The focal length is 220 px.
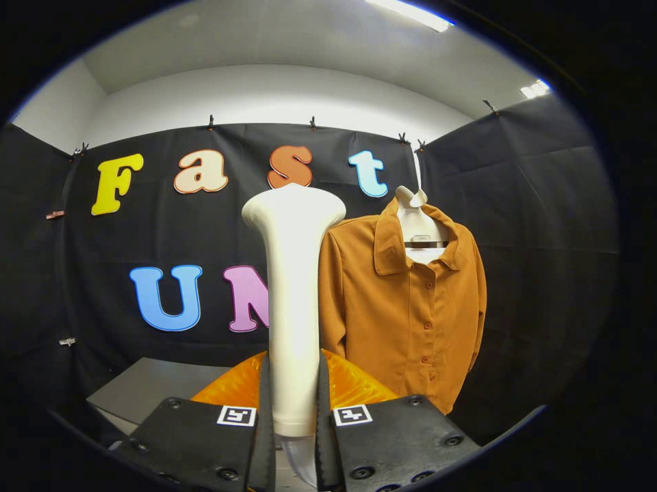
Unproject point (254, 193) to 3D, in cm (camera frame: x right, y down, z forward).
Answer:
(-30.3, -25.6, 88.4)

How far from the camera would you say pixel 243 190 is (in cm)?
86.6

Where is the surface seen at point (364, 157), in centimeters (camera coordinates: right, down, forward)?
(20.0, -52.8, 108.1)

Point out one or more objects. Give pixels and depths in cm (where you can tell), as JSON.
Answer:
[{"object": "white hanger", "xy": [421, 228]}, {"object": "grey tabletop", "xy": [148, 389], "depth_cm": 27.8}, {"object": "steamer", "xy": [293, 301], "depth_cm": 12.8}]

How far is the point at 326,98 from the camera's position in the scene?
107.8 centimetres

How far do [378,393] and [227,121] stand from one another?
3.958 feet

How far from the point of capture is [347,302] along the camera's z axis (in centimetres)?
39.2

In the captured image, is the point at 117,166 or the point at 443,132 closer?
the point at 117,166

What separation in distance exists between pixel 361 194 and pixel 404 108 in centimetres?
103.8

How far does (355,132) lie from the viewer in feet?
3.582

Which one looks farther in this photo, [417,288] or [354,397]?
[417,288]

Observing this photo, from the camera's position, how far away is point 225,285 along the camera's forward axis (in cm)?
80.8

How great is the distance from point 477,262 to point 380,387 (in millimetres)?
551

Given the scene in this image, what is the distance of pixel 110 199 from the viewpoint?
23.79 inches

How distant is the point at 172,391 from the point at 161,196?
0.827 meters

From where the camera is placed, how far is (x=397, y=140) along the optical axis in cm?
121.3

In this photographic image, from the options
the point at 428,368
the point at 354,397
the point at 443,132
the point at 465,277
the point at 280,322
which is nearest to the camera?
the point at 354,397

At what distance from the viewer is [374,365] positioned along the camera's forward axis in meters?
0.383
